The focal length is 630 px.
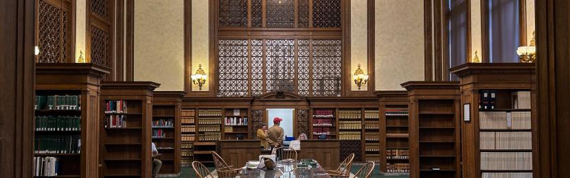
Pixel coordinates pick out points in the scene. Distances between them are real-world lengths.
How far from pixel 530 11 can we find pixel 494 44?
6.00 ft

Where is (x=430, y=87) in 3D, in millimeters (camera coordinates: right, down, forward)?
(2451, -17, 10586)

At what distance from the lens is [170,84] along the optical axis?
1789 cm

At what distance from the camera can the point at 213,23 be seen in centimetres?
1820

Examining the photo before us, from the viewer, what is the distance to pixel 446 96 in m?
10.6

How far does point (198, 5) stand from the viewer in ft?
59.6

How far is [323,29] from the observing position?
1836cm

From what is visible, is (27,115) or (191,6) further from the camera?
(191,6)

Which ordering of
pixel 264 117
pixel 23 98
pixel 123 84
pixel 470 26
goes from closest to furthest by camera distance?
pixel 23 98 < pixel 123 84 < pixel 470 26 < pixel 264 117

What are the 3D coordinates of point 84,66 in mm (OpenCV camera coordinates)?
(-2514, -280, 7879)

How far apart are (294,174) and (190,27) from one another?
11.5 metres

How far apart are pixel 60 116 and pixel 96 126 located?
53cm

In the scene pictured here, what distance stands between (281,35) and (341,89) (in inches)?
93.5

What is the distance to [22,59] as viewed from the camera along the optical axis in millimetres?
2275

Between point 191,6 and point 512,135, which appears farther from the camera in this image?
point 191,6

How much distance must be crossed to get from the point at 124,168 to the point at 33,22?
8626mm

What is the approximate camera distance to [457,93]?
10.5 m

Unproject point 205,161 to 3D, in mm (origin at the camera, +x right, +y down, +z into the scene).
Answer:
(-2092, 1929, 16547)

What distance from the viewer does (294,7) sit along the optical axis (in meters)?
18.4

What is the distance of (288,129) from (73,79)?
1064 centimetres

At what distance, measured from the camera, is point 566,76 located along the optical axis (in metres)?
2.29

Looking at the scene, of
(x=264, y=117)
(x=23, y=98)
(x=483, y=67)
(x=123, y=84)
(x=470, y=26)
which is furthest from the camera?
(x=264, y=117)
